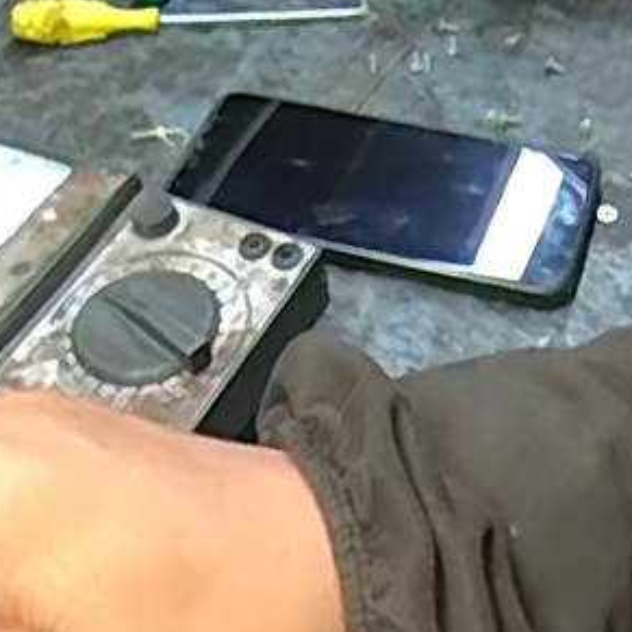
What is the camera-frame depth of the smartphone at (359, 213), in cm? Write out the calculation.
Edge pixels: (188, 147), (591, 237)
True size parallel to the image plane: about 16.2 cm
Apparent size = sqrt((591 - 188)^2 + (237 - 147)^2) = 413 px
Focal length: about 1220 px
Distance from the camera = focal length * true size / apparent size = 1220 * 16.2 / 413 = 47.9 cm
